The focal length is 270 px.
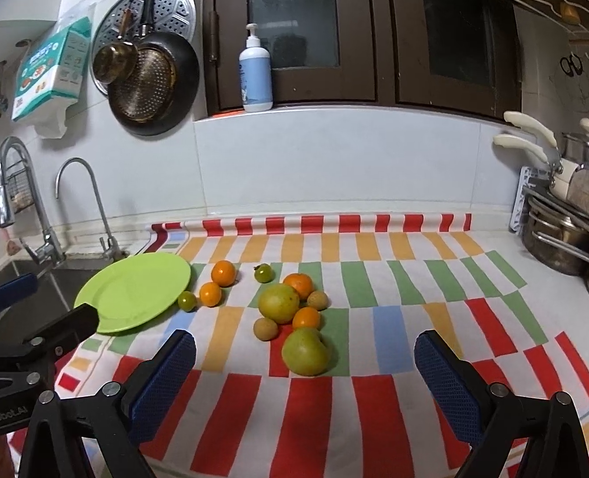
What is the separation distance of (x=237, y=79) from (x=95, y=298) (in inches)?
19.99

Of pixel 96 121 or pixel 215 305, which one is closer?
pixel 215 305

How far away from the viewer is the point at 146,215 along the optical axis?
0.582 metres

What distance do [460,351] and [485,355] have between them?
34 millimetres

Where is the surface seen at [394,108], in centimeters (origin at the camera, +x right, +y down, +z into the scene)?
(19.6, -26.2, 46.8)

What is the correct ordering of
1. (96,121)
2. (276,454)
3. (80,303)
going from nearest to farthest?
1. (276,454)
2. (80,303)
3. (96,121)

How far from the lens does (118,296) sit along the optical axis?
37.6 centimetres

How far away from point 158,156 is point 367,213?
45.9 cm

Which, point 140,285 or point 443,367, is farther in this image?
point 140,285

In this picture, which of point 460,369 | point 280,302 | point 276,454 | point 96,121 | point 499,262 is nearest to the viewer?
point 460,369

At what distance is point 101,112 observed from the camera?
465mm

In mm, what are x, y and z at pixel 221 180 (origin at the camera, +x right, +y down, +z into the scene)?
(-151, -121, 536)

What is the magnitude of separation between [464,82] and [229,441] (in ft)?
2.445

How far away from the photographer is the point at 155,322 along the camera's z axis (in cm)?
33.0

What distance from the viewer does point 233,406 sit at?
0.723 feet

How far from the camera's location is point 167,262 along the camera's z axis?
1.483ft

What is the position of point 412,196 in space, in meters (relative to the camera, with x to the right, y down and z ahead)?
(0.245, -0.091, 0.520)

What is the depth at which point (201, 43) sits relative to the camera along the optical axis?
1.407ft

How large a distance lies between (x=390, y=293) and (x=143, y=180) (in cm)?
55.9

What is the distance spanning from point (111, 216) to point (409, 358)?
28.31 inches

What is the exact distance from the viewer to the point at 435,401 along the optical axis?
201 millimetres

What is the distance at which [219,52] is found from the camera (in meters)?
0.468

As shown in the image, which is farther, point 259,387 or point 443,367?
point 259,387
